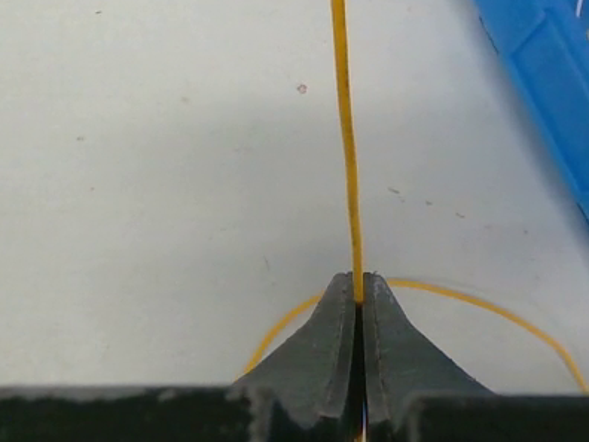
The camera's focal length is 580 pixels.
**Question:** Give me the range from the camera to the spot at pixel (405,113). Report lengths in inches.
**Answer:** 9.8

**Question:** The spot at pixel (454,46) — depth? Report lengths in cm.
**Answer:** 26.0

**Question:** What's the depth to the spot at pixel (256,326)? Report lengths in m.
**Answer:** 0.217

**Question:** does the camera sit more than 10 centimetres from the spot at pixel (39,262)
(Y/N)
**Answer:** Y

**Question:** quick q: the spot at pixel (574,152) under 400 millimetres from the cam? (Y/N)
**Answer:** Y

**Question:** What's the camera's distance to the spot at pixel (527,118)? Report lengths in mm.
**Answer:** 260

